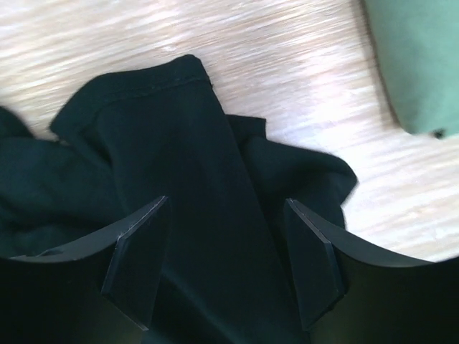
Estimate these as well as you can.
Which lateral side of the fabric at (414, 32), as seen in the photo, are the fingertips on? Answer: Left.
In the photo, does the black cloth at (147, 134) lie right or left of the fabric at (414, 32)? Answer: Left.
Which vertical direction in the image is the fabric at (414, 32) from the black cloth at (147, 134)? Answer up or down. Answer: Up.
